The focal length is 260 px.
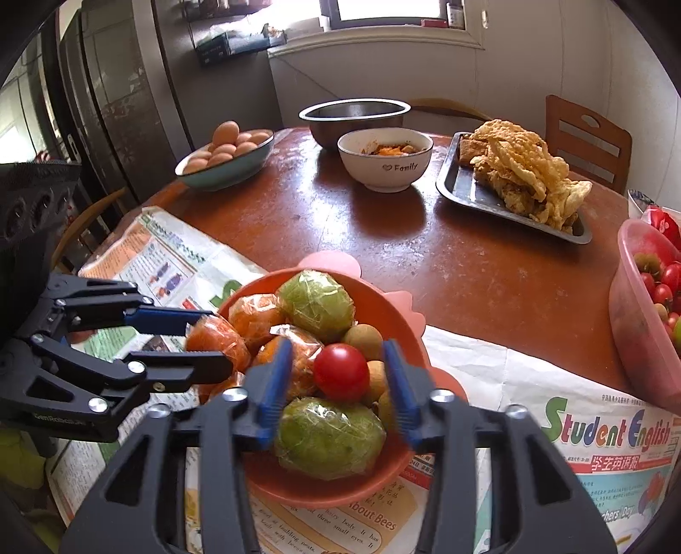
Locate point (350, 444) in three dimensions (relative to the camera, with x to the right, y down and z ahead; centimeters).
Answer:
(0.6, 7.3, 10.1)

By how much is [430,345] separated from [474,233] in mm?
140

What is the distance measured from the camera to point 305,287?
15.7 cm

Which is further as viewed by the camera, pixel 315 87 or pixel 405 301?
pixel 315 87

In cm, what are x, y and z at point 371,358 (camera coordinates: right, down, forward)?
(2.0, 4.4, 14.5)

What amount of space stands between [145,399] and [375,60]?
3.913ft

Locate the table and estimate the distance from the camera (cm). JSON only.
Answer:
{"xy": [467, 273], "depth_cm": 20.5}

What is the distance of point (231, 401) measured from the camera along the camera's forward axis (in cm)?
7.3

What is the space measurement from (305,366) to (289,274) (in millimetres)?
78

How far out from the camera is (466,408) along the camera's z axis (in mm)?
67

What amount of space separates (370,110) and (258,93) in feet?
2.45

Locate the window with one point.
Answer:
(396, 11)

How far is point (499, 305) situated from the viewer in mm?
179

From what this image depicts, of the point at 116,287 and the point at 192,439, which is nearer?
the point at 192,439

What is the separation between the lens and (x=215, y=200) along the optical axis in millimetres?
353

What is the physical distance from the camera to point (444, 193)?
256 millimetres

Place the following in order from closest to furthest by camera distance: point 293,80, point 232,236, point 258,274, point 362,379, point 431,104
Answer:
1. point 362,379
2. point 258,274
3. point 232,236
4. point 431,104
5. point 293,80

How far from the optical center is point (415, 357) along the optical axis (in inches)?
5.44

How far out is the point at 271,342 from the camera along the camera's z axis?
0.14 meters
